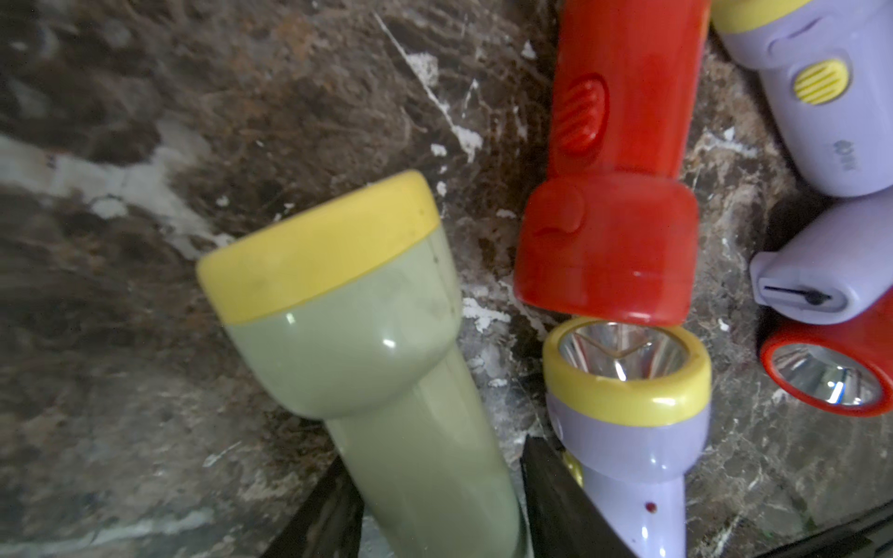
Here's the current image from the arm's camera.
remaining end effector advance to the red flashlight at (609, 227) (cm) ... 0.8
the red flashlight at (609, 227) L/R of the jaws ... right
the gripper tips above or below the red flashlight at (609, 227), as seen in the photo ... below
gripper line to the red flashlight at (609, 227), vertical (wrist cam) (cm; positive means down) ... -6.5
